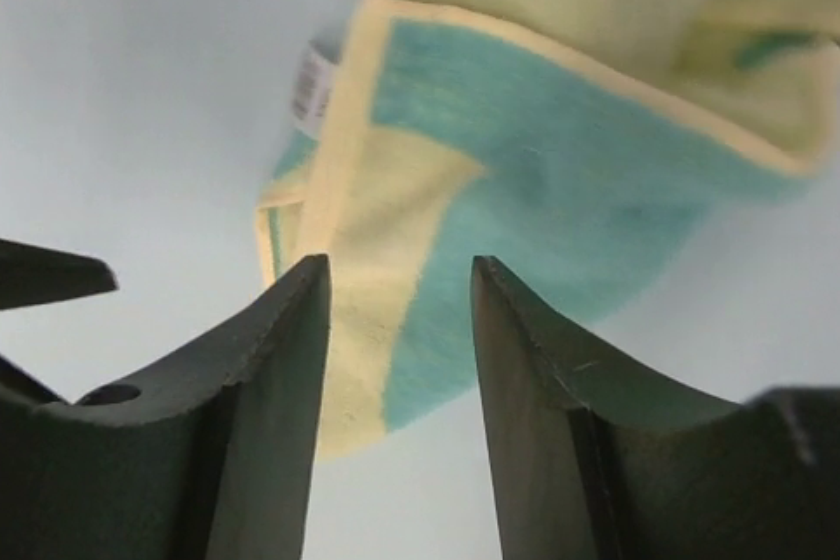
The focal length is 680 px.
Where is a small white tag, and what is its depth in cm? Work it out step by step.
Location: (315, 72)
Endpoints: (301, 129), (322, 56)
Size in pixels = √((322 − 301)² + (129 − 56)²) = 76 px
Physical size ≈ 3.1 cm
Distance from the camera = focal length × physical size ÷ size in pixels = 680 × 3.1 ÷ 76 = 27.7 cm
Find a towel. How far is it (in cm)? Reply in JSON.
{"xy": [618, 32], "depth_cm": 21.0}
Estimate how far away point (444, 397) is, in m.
0.273
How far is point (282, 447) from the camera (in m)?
0.101
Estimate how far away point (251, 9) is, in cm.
27.7
